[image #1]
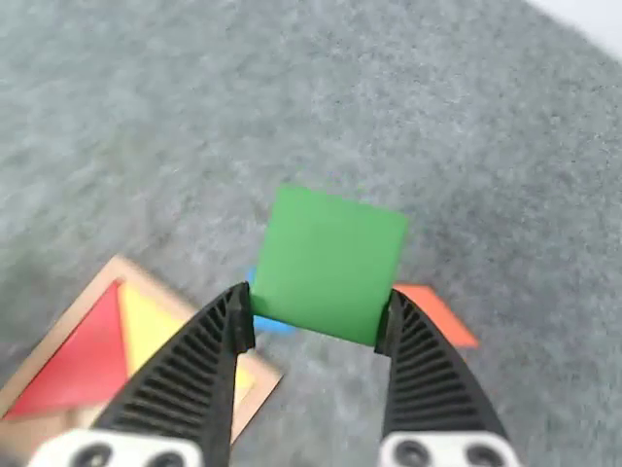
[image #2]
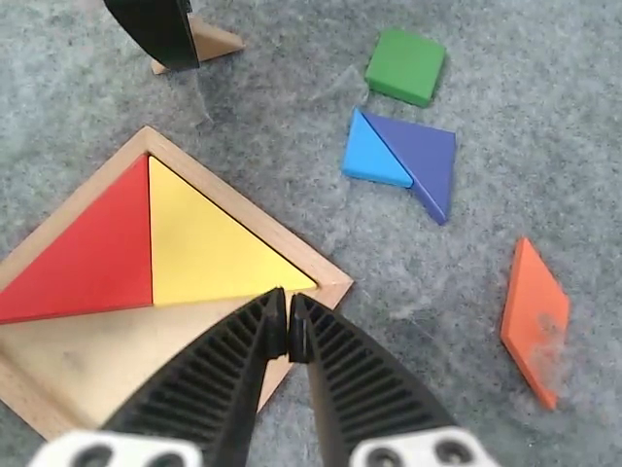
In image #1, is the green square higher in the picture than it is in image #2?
No
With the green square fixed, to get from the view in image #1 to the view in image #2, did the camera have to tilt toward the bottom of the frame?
Yes
